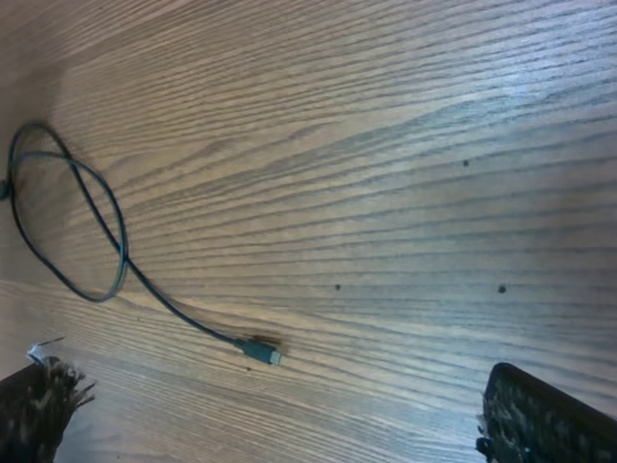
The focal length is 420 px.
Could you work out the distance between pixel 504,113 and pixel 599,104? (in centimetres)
3.7 cm
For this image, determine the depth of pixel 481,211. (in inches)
8.6 in
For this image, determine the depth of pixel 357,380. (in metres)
0.273 m
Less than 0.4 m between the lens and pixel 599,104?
Yes
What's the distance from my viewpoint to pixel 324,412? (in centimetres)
29.1 cm
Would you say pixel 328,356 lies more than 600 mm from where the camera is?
No
